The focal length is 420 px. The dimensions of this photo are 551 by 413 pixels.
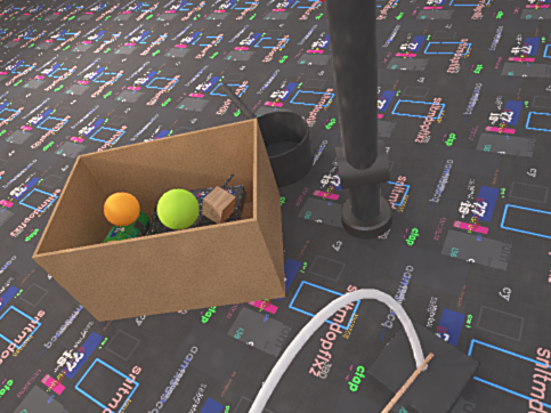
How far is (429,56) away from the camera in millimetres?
1210

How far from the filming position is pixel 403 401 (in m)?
0.602

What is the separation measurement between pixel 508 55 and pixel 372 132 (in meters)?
0.728

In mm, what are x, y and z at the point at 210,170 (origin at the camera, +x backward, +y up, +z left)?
(-890, 76, 139)

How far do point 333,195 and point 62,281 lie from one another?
22.12 inches

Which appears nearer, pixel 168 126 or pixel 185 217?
pixel 185 217

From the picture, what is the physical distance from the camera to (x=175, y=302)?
2.591 feet

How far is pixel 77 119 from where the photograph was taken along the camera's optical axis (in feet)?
4.677

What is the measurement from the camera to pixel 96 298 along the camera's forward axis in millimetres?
771

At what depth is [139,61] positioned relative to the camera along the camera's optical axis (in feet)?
5.357

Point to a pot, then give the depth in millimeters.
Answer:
(281,140), 1086 millimeters

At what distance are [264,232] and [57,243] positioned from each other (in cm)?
37.7

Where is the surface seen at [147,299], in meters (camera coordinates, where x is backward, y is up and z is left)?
(-0.779, -0.173, 0.239)

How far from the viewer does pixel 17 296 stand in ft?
3.044

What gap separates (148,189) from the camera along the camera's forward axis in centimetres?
92.6

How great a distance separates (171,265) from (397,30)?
107.7cm

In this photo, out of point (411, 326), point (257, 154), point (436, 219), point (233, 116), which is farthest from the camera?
point (233, 116)

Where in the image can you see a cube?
(218, 205)

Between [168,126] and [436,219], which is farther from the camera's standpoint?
[168,126]
